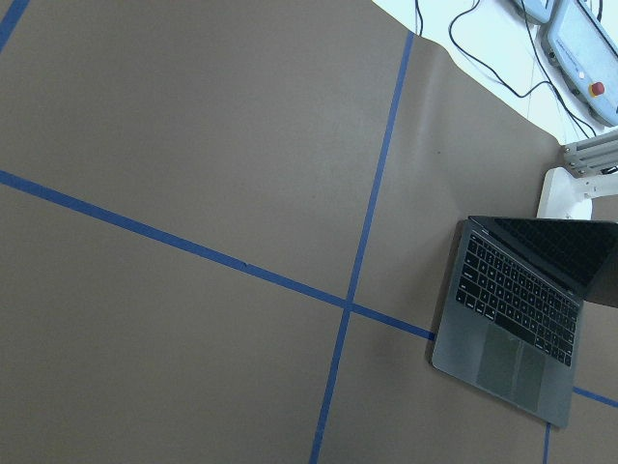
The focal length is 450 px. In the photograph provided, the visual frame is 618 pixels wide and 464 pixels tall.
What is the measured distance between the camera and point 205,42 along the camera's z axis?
467 millimetres

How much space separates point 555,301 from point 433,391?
0.957 feet

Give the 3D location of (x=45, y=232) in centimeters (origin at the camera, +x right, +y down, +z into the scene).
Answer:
(-21.9, -0.1, 37.2)

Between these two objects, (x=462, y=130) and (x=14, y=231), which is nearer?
(x=14, y=231)

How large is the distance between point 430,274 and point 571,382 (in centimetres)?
33.5

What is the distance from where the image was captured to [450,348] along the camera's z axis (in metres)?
0.579

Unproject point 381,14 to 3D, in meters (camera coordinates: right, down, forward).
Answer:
(0.098, -0.295, 0.601)

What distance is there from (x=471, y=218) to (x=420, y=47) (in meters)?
0.251

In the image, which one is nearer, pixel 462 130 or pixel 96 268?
pixel 96 268

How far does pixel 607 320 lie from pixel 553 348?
183mm

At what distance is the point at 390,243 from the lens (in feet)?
1.828

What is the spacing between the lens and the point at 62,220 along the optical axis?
37.9 centimetres

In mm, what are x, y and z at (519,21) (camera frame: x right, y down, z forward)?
(457, -461, 972)

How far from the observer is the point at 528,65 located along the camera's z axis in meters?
0.970

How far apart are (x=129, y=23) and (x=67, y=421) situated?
0.361m

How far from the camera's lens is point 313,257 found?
499mm

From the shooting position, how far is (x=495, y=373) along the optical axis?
616mm

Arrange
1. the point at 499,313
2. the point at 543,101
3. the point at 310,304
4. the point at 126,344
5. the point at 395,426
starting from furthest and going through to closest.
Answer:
the point at 543,101 → the point at 499,313 → the point at 395,426 → the point at 310,304 → the point at 126,344

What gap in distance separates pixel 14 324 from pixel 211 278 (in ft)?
0.538

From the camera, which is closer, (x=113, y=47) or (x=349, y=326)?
(x=113, y=47)

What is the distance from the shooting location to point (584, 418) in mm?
717

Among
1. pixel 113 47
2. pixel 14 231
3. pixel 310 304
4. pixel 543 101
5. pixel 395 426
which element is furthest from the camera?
pixel 543 101

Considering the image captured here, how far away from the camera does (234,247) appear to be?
454 mm
